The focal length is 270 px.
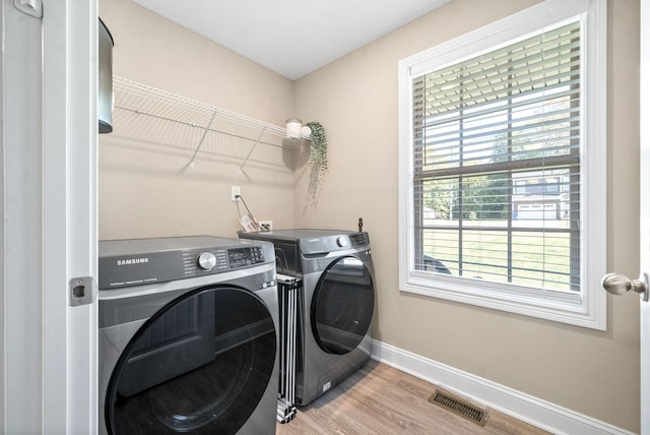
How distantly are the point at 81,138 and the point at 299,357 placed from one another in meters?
1.37

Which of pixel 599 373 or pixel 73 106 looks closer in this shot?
pixel 73 106

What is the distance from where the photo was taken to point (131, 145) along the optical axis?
1681 millimetres

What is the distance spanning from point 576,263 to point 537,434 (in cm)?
87

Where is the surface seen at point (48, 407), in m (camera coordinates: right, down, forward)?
(-0.53, 0.36, 0.52)

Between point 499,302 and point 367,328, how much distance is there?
85cm

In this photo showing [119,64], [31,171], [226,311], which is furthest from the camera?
[119,64]

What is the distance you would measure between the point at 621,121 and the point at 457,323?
129cm

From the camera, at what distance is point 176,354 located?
0.91m

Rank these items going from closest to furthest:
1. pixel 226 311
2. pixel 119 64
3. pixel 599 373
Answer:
pixel 226 311 → pixel 599 373 → pixel 119 64

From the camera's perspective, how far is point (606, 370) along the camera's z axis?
1252mm

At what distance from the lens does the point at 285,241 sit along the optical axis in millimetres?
1601

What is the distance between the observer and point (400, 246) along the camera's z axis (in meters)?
1.92

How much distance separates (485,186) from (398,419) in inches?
54.8

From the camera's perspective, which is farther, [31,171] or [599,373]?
[599,373]

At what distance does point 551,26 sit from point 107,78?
204 centimetres

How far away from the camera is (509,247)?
5.10 ft

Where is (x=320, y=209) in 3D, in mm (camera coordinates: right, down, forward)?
(-41, -68, 2430)

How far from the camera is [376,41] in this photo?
6.71 ft

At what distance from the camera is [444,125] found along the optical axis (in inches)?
70.7

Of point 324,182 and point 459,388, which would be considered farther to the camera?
point 324,182

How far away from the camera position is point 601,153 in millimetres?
1250

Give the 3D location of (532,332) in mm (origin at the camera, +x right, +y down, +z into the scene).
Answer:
(1098, 609, 1439)
